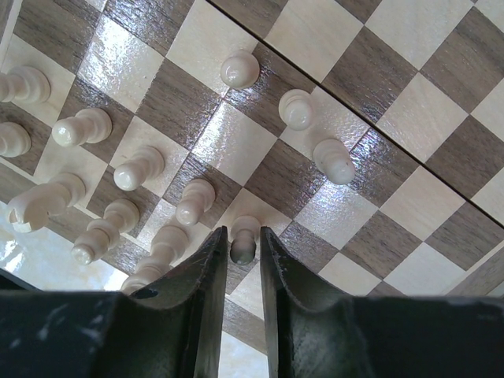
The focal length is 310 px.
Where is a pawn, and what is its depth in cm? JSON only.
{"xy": [146, 165], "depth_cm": 13.7}
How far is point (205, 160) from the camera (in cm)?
14.9
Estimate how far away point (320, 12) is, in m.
0.124
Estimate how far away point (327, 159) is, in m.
0.126
